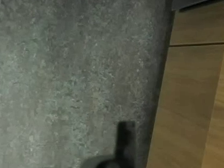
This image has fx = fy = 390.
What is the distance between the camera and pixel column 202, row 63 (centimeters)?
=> 77.8cm from the camera.
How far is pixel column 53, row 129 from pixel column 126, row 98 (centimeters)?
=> About 22.8cm.
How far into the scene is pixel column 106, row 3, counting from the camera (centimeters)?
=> It's 111.3cm away.
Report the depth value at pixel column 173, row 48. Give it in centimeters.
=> The camera is 98.9cm from pixel column 173, row 48.
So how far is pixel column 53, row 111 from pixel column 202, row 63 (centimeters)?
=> Roughly 50.1cm in a straight line.
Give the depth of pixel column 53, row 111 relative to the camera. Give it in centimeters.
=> That's 111.9cm.
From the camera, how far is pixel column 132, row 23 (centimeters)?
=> Depth: 113.0cm.
